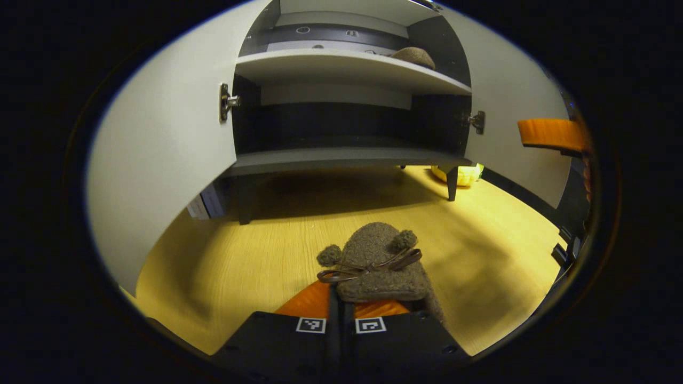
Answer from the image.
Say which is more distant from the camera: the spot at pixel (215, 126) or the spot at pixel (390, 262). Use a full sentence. Of the spot at pixel (215, 126) and the spot at pixel (390, 262), the one sitting further away is the spot at pixel (215, 126).
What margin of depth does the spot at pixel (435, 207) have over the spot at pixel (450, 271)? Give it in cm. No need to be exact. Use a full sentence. Along the depth axis, the spot at pixel (435, 207) lies beyond the spot at pixel (450, 271) by 16 cm.
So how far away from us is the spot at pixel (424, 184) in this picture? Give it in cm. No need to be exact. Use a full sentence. From where the picture was taken, the spot at pixel (424, 184) is about 46 cm away.
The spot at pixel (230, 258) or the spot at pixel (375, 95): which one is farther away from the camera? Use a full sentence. Depth comparison of the spot at pixel (230, 258) and the spot at pixel (375, 95): the farther is the spot at pixel (375, 95).
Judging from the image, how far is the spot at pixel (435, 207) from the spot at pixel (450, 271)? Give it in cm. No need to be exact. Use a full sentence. From the spot at pixel (435, 207) to the spot at pixel (450, 271) it is 19 cm.
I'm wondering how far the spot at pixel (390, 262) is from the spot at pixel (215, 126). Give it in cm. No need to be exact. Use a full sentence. Taking depth into account, the spot at pixel (215, 126) and the spot at pixel (390, 262) are 24 cm apart.
